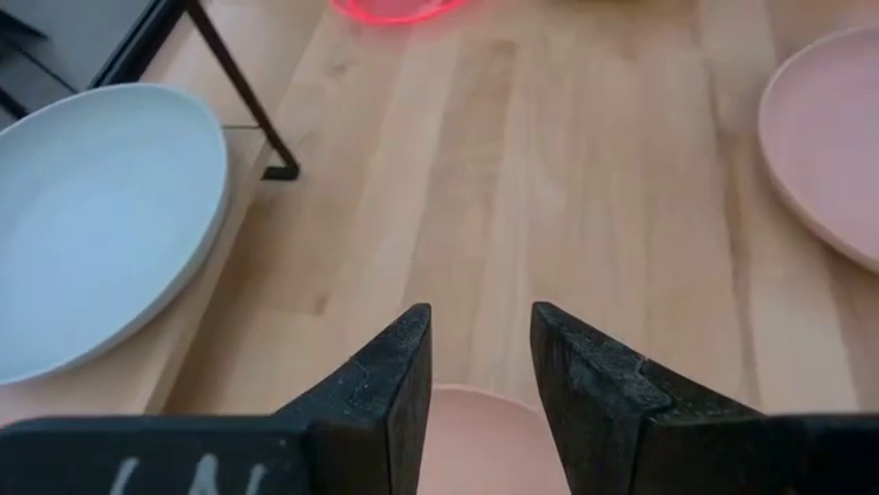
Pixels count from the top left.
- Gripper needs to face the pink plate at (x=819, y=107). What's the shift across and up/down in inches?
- 9.0in to the right / 1.8in up.
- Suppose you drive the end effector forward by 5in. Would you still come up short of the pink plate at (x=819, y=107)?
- Yes.
